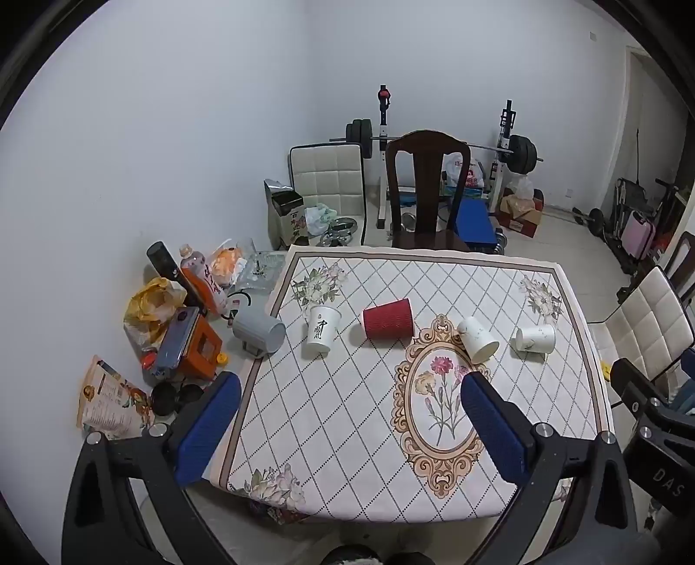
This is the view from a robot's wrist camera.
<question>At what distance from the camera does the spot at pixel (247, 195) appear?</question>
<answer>983 millimetres.</answer>
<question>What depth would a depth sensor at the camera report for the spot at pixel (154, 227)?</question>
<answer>542 millimetres.</answer>
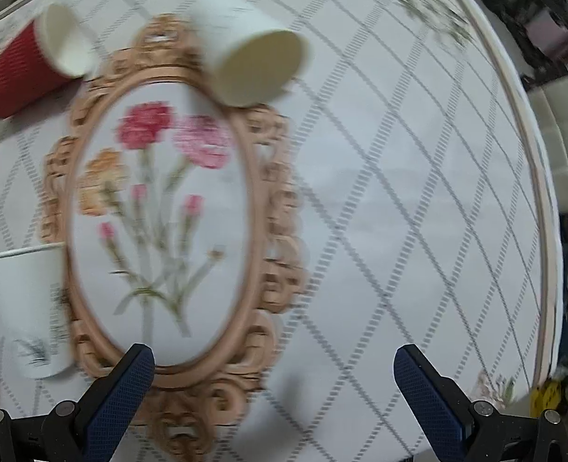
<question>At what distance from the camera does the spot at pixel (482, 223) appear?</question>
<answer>230 millimetres.</answer>
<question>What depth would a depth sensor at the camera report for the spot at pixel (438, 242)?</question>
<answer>220 millimetres.</answer>
